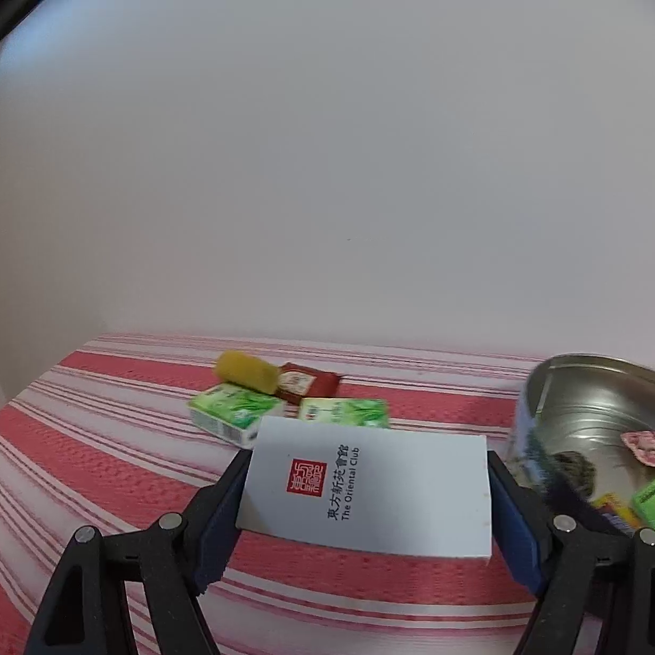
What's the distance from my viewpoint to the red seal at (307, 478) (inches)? 4
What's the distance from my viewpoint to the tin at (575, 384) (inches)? 11
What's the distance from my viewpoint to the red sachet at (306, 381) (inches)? 12
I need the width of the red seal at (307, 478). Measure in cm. 1
